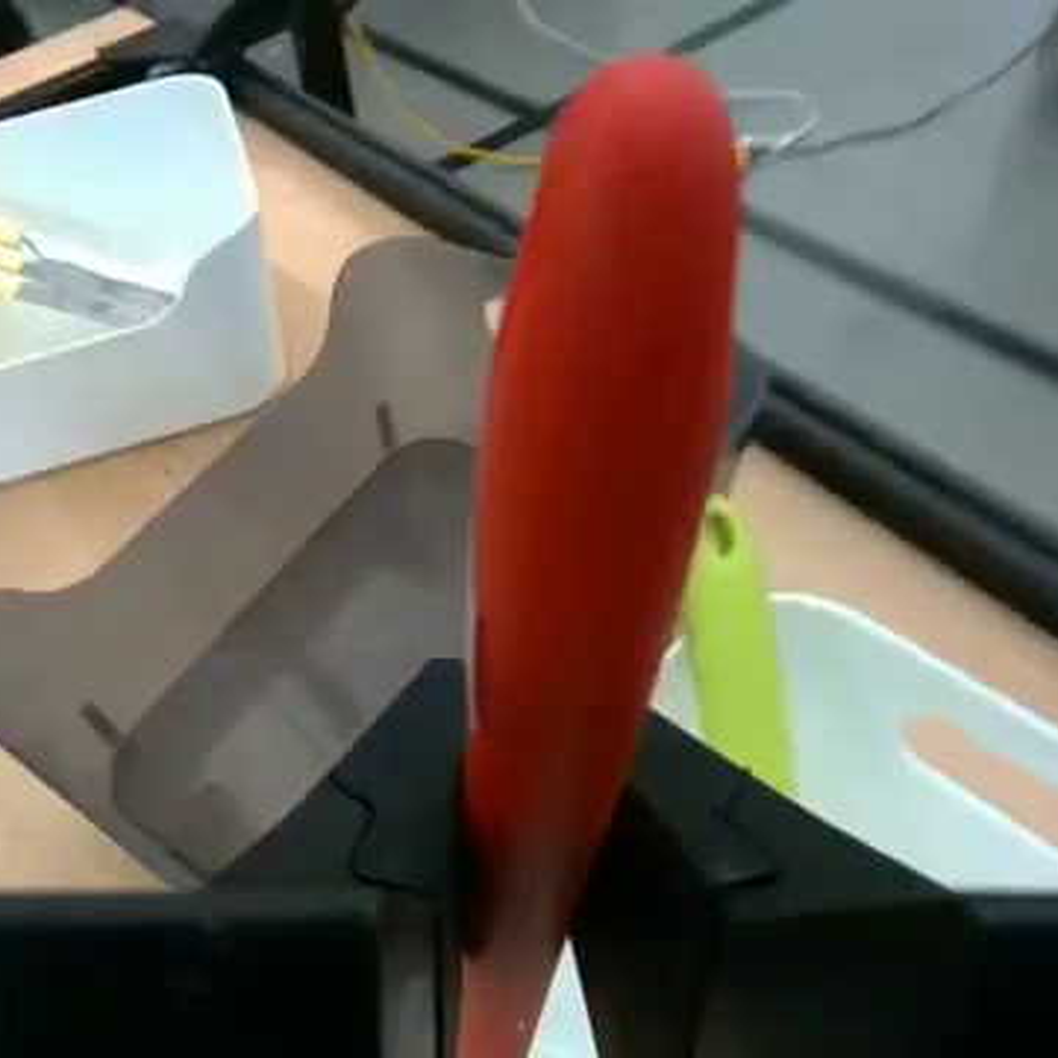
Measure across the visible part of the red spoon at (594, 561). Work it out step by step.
Actual size ≈ 1.3 cm
Edges: (475, 544), (684, 574)
Apparent size = √((684 − 475)² + (574 − 544)²) = 211 px
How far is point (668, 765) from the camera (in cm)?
7.6
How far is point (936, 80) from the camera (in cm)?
205.5
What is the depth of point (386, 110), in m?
2.258
